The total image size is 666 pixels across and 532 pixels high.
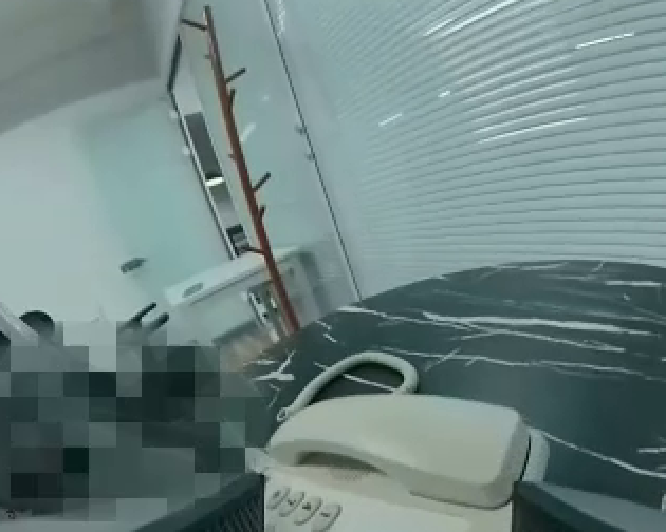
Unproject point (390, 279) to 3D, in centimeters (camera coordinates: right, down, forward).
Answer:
(17.9, 4.1, 99.9)

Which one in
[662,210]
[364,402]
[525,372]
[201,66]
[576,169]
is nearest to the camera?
[364,402]

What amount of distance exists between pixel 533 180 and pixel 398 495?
599 millimetres

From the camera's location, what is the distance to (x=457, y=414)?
13.2 cm

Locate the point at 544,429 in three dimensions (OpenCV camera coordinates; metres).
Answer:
(0.158, 0.120, 0.185)

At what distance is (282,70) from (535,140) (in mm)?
898

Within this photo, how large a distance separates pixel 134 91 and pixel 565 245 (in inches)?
130.74

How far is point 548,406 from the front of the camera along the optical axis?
0.204 metres

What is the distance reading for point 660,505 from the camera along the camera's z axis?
0.290ft

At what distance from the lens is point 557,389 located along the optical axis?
0.715 ft

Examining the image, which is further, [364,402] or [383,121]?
[383,121]

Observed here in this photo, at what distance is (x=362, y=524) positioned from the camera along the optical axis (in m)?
0.121

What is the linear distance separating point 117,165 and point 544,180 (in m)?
3.035

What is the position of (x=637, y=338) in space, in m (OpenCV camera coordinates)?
(0.306, 0.061, 0.228)

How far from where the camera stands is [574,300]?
34.5cm

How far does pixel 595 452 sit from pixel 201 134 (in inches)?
128.70

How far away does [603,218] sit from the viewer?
43.5 cm

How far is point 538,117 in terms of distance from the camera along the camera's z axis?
0.486 metres

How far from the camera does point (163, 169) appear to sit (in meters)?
2.679

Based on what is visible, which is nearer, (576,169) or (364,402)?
(364,402)

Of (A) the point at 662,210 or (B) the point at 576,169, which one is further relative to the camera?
(B) the point at 576,169

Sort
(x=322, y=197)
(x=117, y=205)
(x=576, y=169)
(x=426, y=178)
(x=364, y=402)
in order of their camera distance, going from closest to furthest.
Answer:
1. (x=364, y=402)
2. (x=576, y=169)
3. (x=426, y=178)
4. (x=322, y=197)
5. (x=117, y=205)

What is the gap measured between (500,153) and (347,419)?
60.2 cm
